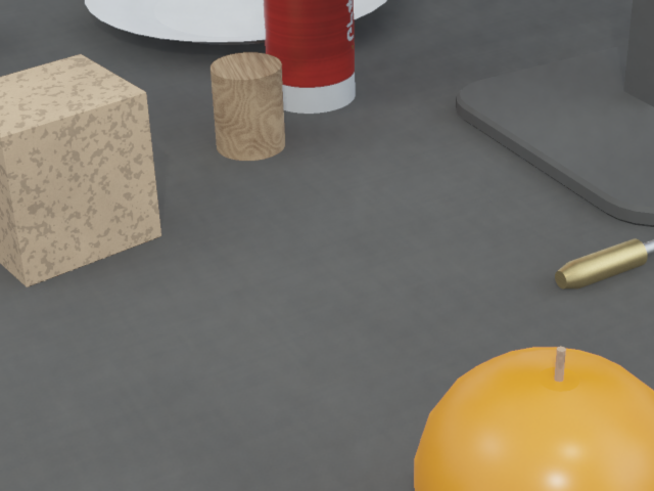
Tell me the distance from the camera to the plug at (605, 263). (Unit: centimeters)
53.0 cm
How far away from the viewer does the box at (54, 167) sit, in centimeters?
52.8 cm
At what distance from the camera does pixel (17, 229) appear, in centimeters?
52.9 cm
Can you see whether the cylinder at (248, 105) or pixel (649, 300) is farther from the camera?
the cylinder at (248, 105)
